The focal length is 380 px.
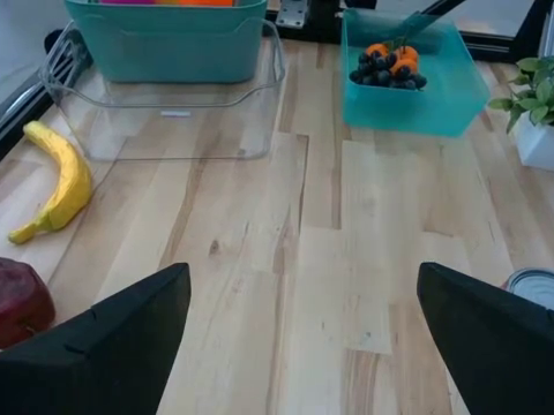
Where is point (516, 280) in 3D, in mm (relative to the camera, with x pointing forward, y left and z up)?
(341, -219, -67)

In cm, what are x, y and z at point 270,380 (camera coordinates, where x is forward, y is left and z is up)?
(29.5, 0.5, -13.8)

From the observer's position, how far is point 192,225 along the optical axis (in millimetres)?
394

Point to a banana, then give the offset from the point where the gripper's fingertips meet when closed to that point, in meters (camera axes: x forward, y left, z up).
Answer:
(61,185), offset (0.267, 0.229, 0.043)

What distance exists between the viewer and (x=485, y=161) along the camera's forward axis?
1.613 feet

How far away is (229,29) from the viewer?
0.505m

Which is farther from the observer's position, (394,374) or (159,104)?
(159,104)

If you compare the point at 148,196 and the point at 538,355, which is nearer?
the point at 538,355

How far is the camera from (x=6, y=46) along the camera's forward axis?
2341 mm

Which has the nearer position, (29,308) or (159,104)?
(29,308)

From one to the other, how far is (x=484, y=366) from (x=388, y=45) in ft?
2.176

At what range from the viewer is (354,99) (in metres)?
0.493

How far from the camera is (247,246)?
0.380 meters

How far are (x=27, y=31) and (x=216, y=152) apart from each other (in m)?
2.821

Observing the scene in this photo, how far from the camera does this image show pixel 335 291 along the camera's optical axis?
1.157 feet

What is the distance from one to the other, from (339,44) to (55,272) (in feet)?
1.964

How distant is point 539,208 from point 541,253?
0.070m

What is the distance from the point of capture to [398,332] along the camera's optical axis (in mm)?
329

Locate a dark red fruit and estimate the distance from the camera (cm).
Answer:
[4, 299], 27.0 cm
